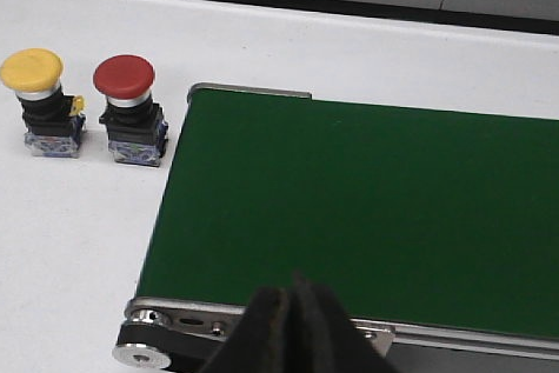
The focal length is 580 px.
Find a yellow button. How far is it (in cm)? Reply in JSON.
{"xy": [30, 70], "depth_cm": 37.0}
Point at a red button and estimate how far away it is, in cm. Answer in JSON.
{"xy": [124, 77], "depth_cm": 36.8}
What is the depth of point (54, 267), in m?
0.37
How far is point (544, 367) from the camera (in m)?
0.34
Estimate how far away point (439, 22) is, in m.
0.54
